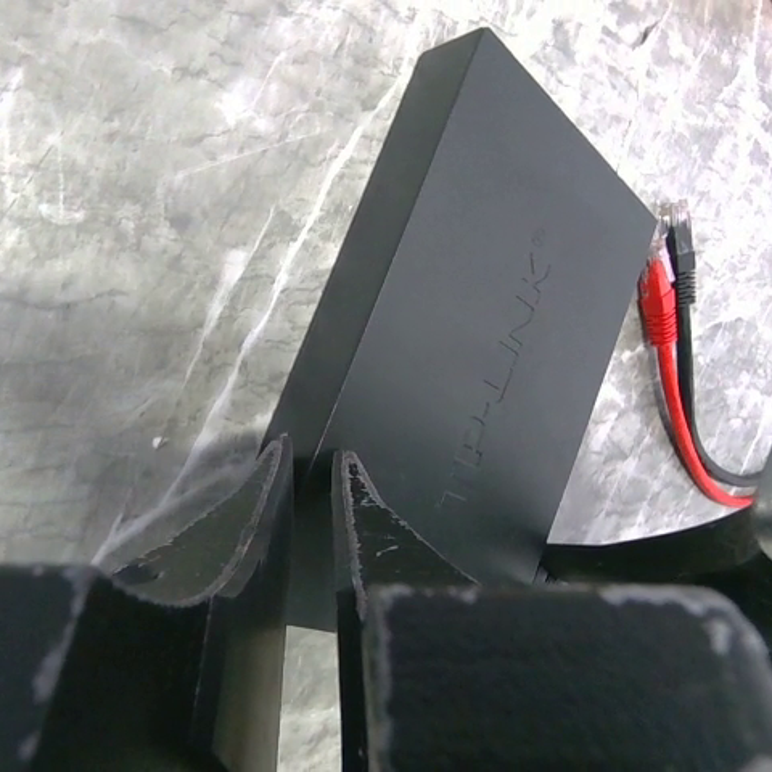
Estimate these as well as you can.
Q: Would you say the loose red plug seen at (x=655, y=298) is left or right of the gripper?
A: right
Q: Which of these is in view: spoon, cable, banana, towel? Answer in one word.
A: Cable
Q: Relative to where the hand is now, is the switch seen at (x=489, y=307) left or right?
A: right
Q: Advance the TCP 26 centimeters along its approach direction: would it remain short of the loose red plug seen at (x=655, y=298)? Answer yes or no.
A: no
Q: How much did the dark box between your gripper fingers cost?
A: I can't tell its price from the photo.
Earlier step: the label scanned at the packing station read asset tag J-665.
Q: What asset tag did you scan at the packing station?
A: J-665
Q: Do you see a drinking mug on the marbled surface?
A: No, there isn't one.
